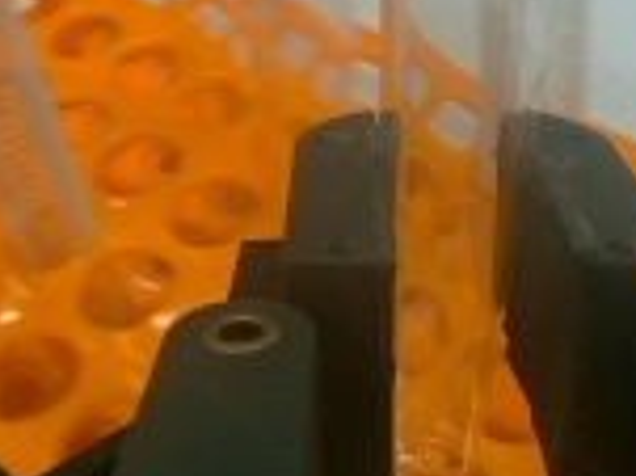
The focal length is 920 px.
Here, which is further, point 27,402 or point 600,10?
point 600,10

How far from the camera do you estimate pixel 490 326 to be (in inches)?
3.76

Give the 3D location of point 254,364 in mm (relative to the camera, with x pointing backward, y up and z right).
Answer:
(-71, -10, -5)

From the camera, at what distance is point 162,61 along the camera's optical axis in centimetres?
21.2

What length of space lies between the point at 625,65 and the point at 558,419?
0.650ft

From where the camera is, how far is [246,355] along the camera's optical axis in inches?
2.85

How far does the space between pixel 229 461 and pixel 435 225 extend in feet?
0.115

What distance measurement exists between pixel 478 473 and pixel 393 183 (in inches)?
2.63

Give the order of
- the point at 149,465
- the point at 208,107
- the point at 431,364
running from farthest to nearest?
1. the point at 208,107
2. the point at 431,364
3. the point at 149,465

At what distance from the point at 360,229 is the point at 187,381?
2.2 centimetres

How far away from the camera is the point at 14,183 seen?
0.518ft

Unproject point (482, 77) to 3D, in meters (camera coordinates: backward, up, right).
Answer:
(-0.075, 0.013, 0.014)

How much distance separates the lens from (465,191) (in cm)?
8.4

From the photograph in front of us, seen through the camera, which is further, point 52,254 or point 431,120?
point 52,254

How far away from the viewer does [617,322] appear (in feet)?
0.255

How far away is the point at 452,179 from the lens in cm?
8.3

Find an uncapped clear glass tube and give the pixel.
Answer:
(482, 14)

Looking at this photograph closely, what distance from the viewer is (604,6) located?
0.276 meters
